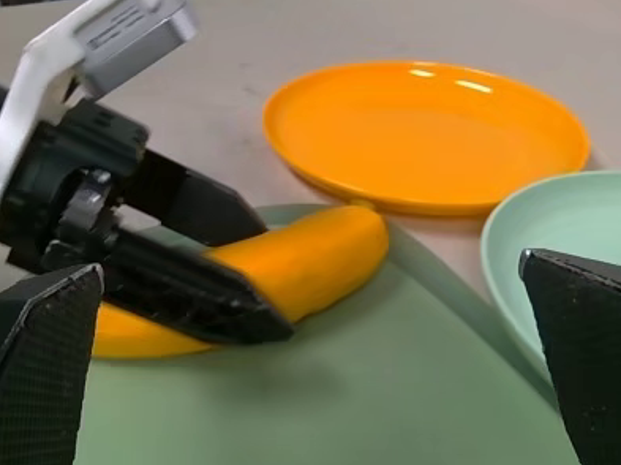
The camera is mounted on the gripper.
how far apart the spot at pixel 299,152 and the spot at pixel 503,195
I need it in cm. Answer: 12.2 centimeters
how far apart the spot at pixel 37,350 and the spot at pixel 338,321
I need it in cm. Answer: 20.4 centimeters
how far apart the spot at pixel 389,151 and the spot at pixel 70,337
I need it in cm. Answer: 33.5 centimeters
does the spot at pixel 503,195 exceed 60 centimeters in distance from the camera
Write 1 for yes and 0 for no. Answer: 0
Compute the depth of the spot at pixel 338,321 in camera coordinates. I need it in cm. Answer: 26.9 centimeters
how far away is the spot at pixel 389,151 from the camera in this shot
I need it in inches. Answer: 15.8 inches
